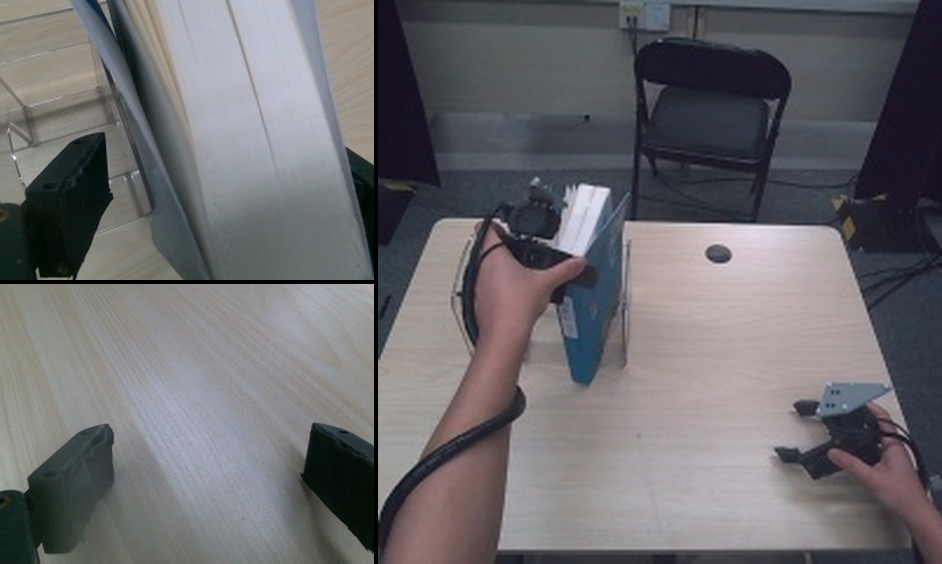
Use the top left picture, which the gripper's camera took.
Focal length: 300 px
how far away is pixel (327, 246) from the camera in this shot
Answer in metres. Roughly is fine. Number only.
0.07

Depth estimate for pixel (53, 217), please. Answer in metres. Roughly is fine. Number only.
0.07

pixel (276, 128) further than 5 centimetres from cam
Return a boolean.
True

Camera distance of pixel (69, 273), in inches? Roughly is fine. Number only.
3

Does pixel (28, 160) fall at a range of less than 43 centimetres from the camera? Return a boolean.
True

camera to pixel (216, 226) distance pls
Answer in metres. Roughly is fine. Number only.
0.06

